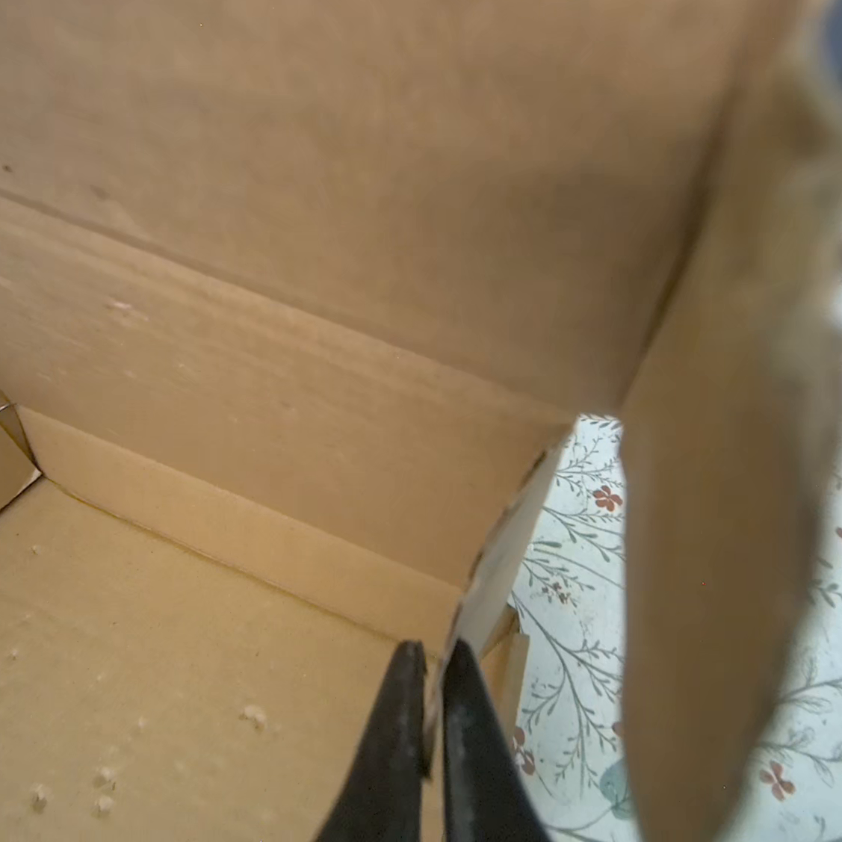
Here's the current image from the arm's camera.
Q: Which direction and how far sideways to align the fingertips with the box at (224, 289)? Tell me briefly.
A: About 3.3 cm to the left.
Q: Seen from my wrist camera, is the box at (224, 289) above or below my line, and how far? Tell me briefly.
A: Estimate: 6.3 cm up.
